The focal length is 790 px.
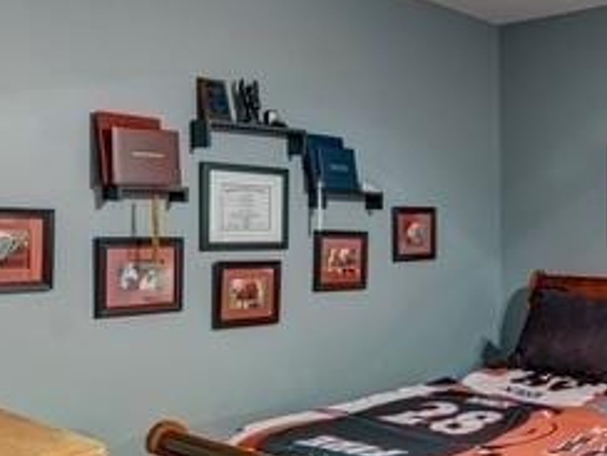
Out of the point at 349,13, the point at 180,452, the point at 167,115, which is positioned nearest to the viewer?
the point at 180,452

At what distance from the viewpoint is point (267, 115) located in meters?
3.18

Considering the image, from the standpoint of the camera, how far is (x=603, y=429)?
2412 millimetres

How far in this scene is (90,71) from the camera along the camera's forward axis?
9.12 feet

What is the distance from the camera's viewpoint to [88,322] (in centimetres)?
275

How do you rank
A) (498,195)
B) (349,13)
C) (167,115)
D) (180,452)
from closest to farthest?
1. (180,452)
2. (167,115)
3. (349,13)
4. (498,195)

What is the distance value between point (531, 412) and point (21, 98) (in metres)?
1.94

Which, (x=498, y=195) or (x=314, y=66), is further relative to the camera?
(x=498, y=195)

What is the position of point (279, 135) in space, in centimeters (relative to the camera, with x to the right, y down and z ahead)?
(-7, -37, 325)

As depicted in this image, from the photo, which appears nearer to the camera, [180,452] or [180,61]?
[180,452]

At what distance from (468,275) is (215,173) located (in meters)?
1.63

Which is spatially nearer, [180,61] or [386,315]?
[180,61]

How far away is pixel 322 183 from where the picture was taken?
3345mm

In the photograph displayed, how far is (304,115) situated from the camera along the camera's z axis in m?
3.35

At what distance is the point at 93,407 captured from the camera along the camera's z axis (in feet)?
9.05

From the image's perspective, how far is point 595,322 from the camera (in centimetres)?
319

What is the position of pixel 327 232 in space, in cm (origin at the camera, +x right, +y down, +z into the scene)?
(12, 2, 342)

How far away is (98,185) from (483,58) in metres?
2.29

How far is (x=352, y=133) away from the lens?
11.6 feet

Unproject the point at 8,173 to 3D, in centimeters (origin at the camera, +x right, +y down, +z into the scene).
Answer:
(-86, -16, 262)

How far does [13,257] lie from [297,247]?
1.10m

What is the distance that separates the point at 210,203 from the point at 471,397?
1.22m

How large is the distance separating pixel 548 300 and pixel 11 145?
2222 millimetres
